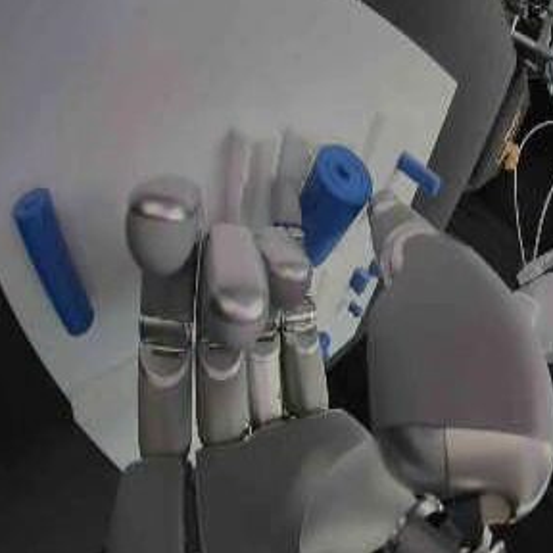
1. Say the depth of the spot at pixel (x=431, y=108). In cm, please. No need to be exact.
20cm
2. Find a short blue cylinder and give the pixel.
(x=333, y=194)
3. Locate the board and estimate the distance from the camera (cm).
(x=121, y=56), 7cm
